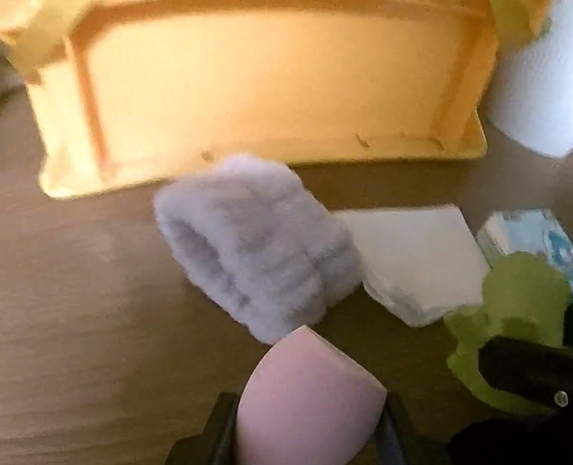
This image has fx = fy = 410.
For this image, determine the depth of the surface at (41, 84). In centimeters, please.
I'd estimate 17 centimeters.
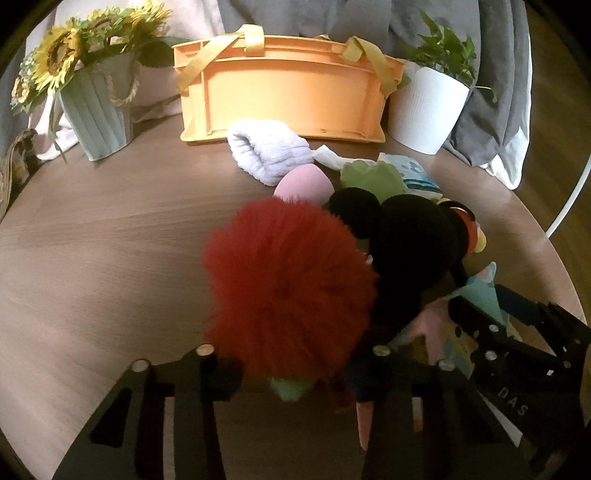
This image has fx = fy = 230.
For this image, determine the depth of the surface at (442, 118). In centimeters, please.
I'd estimate 26 centimeters.
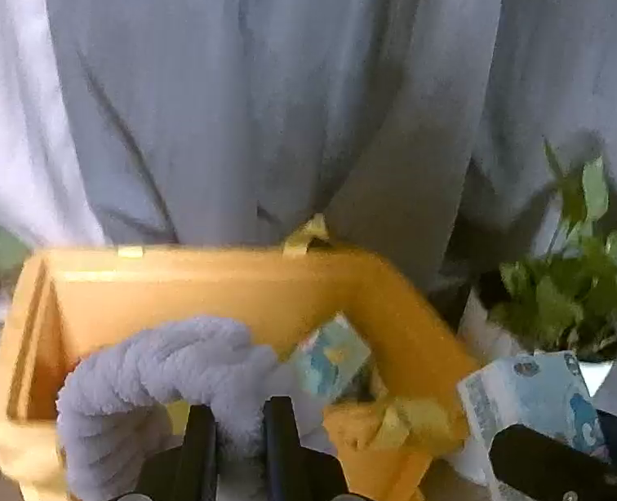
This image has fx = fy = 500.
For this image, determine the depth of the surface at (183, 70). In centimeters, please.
I'd estimate 30 centimeters.
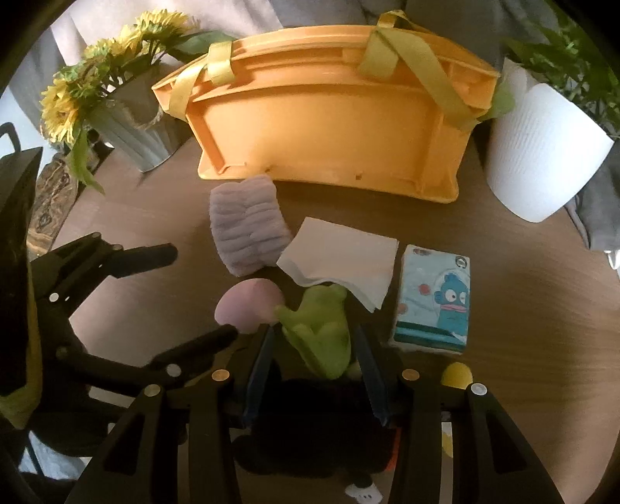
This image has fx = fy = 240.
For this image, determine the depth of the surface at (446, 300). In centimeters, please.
I'd estimate 14 centimeters.
